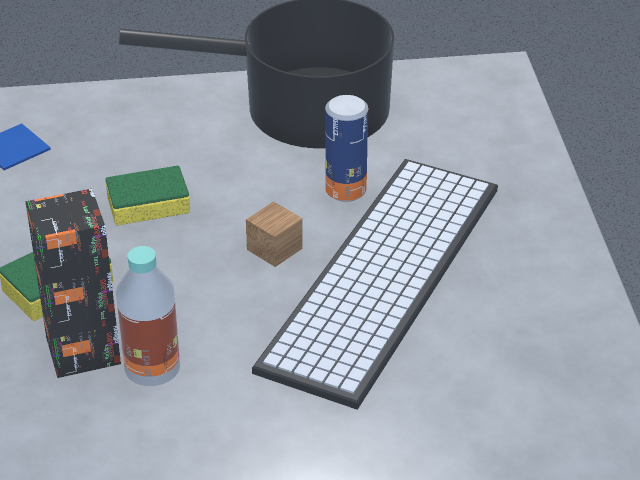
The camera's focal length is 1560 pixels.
Is the cube at pixel (274, 234) nearer the camera than the point at (610, 192), or is it the reverse?
The cube at pixel (274, 234).
Camera distance of the tile at pixel (19, 146)? Roughly is fine.
7 feet.
Can you tell how far the sponge at pixel (147, 195) is from the camera? Roughly is fine.
6 feet.
For this image, is the pot at pixel (301, 51) less than 12 feet away from the camera? True or false?
True.
what depth is the point at (245, 130) at
Roughly is fine.
7 feet.
Which has the lower depth value, the point at (413, 385) or the point at (345, 78)?
The point at (413, 385).
